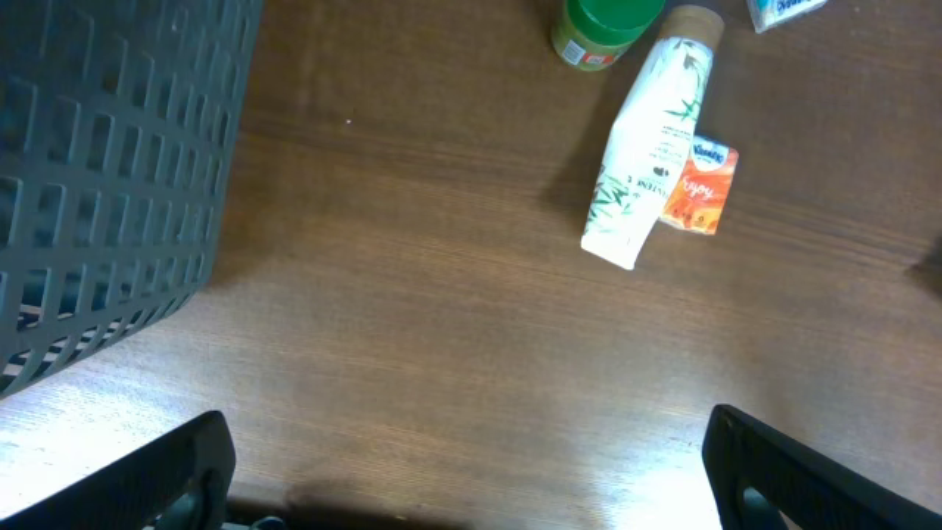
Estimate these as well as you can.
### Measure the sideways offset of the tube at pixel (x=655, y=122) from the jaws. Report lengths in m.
0.148 meters to the right.

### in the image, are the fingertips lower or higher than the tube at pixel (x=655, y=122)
Lower.

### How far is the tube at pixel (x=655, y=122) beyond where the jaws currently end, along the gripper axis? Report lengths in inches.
13.0 inches.

